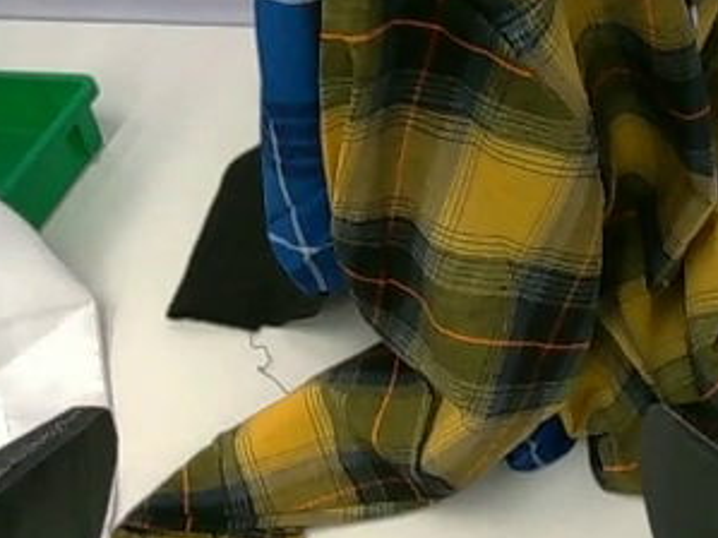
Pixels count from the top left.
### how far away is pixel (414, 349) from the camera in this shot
~17.9 inches

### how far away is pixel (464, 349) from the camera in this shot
~17.0 inches

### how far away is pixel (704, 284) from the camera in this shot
~18.8 inches

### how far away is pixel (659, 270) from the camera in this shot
~18.8 inches

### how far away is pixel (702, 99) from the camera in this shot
~15.4 inches

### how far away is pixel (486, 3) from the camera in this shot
~12.9 inches

